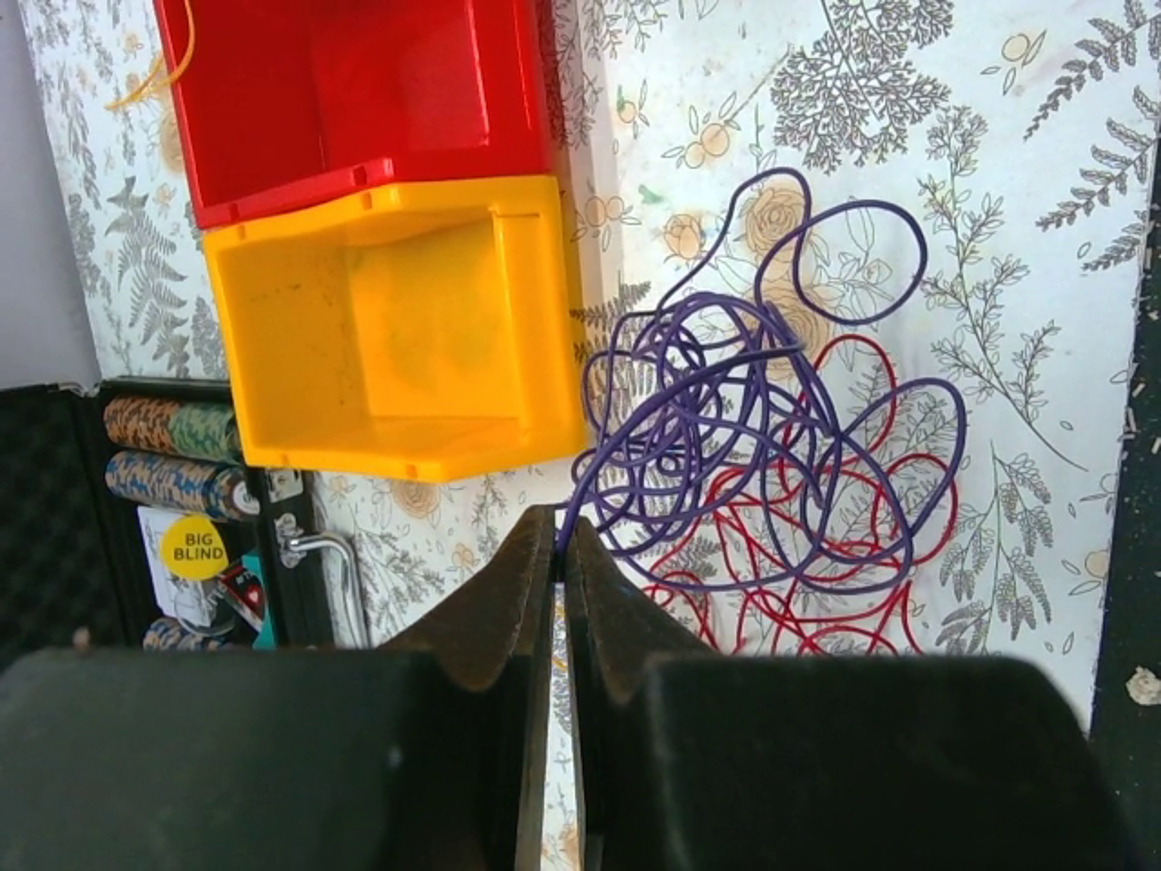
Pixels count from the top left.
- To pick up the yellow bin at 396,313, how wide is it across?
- 117 mm
